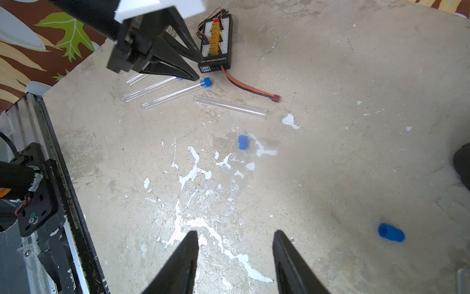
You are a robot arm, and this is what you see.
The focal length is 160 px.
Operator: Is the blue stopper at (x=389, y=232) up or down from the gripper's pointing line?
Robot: down
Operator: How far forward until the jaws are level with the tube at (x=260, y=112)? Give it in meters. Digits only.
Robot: 0.229
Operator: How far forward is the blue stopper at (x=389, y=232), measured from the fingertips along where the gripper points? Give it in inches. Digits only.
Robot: 2.7
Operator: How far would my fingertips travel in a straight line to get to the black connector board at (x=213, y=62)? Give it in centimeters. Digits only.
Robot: 32.7
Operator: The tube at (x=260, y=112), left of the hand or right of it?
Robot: right
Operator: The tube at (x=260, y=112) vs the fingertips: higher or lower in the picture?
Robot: Higher.
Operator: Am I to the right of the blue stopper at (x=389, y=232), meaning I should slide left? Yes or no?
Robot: No.
